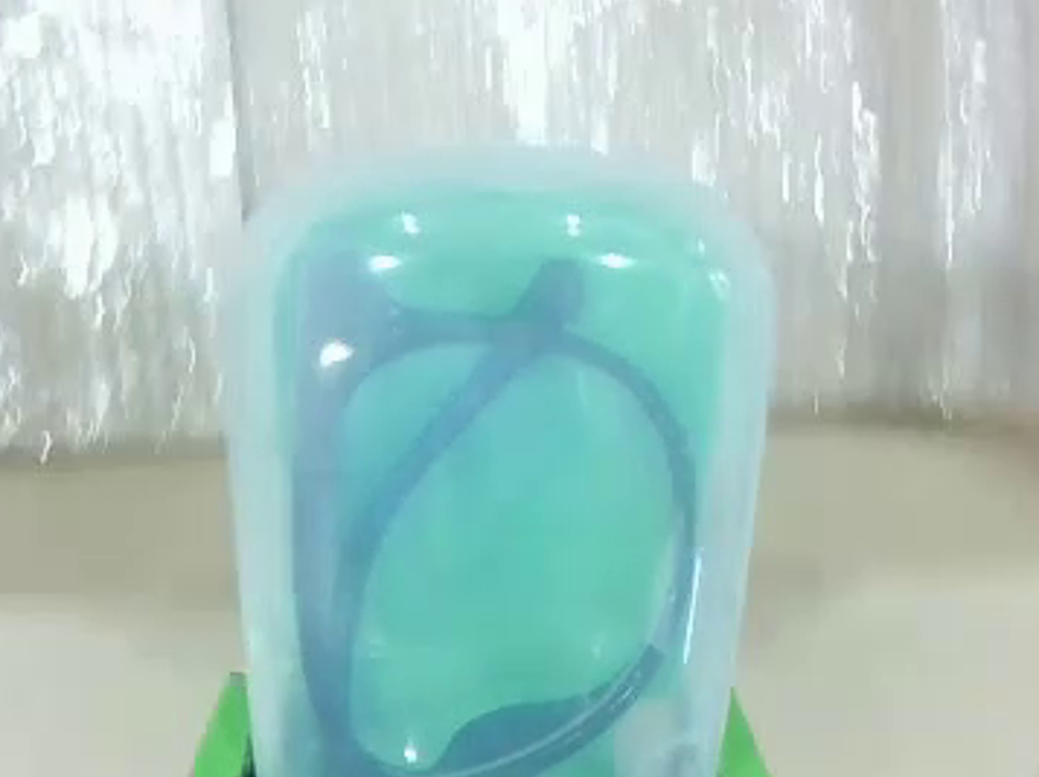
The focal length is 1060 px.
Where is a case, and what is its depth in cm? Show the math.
Position in the image: (493, 630)
Edges: (247, 623), (739, 633)
Apparent span = sqrt((739 - 247)^2 + (633 - 623)^2) = 492 px
Physical span ≈ 6.0 cm
Distance from the camera = focal length * physical span / apparent span = 1060 * 6.0 / 492 = 12.9 cm
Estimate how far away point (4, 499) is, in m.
0.277
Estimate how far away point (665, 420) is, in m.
0.120
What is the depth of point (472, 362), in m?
0.116
